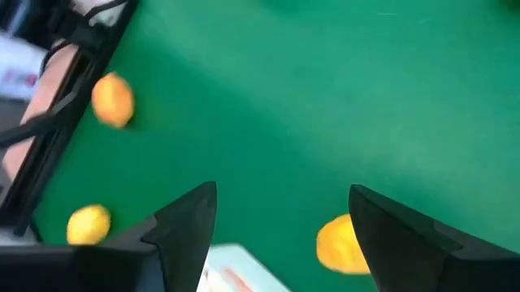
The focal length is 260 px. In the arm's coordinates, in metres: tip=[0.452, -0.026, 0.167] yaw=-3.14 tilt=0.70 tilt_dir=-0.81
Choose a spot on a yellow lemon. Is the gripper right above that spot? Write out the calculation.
Yellow lemon: pixel (89, 221)
Going straight down, the gripper lands at: (359, 186)
Offset right in the picture ≈ -0.346 m
Offset up in the picture ≈ -0.052 m
Picture right, in the arm's axes = (cos(yaw), sin(yaw)) = (cos(-3.14), sin(-3.14)) = (-1.000, -0.002)
Picture up, in the arm's axes = (-sin(yaw), cos(yaw)) = (0.002, -1.000)
Move = offset right · picture right + offset up · picture up = -0.346 · (-1.000, -0.002) + (-0.052) · (0.002, -1.000) = (0.346, 0.053) m
Target = tip + move = (0.452, -0.026) + (0.346, 0.053) = (0.798, 0.027) m
Length of the move = √(0.346² + 0.053²) = 0.350 m
Lined up (within 0.02 m)? 0.350 ≥ 0.02, so no
